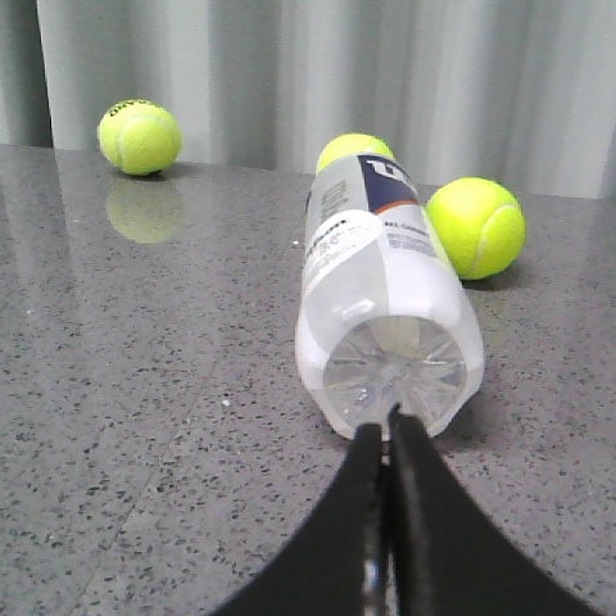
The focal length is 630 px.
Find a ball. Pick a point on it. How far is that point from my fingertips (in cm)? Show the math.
Where the fingertips would meet: pixel (394, 466), depth: about 11.7 cm
Ball: pixel (139, 134), depth: about 53.7 cm
Ahead = object depth - fingertip depth = 53.7 - 11.7 = 42.0 cm
Right of the fingertips: about -20.5 cm
Down from the fingertips: about -16.6 cm
Straight-line distance = sqrt(ahead^2 + right^2 + down^2) = sqrt(42.0^2 + (-20.5)^2 + (-16.6)^2) = 49.6 cm
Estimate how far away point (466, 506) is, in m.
0.084
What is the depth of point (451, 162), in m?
0.637
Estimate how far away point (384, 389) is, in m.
0.234
